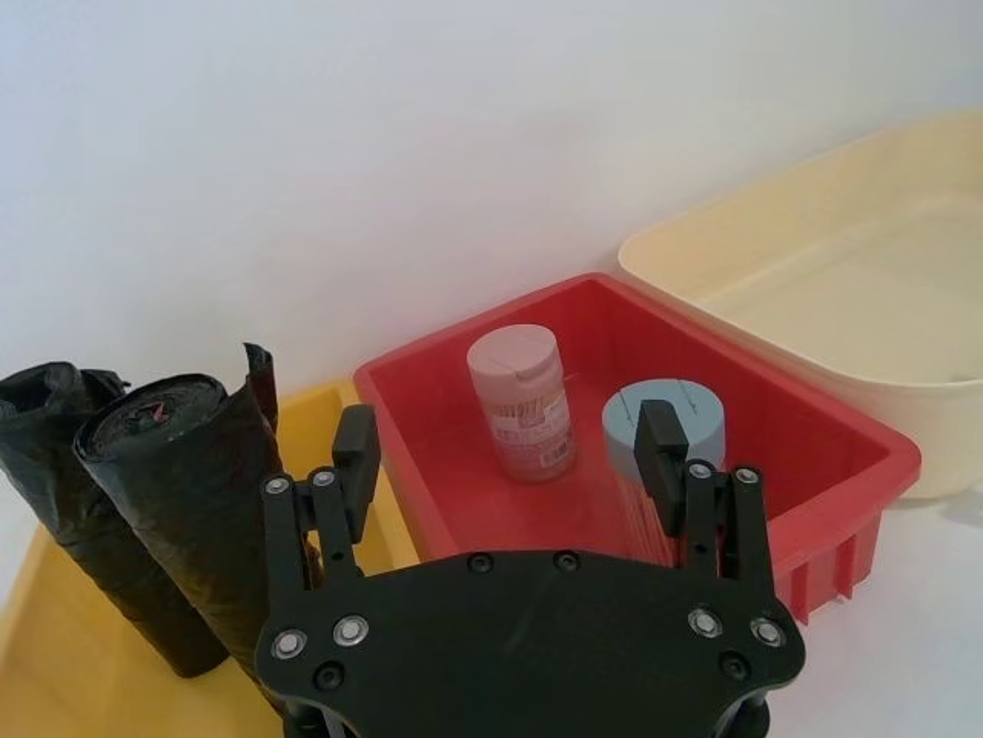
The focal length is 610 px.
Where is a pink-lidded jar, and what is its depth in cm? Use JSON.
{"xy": [519, 392], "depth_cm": 33.2}
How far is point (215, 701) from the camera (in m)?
0.288
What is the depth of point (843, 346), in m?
0.438
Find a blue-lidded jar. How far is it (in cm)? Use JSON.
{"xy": [615, 445], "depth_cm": 26.3}
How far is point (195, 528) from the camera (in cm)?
18.6
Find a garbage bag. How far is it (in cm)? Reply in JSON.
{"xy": [62, 477], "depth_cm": 23.4}
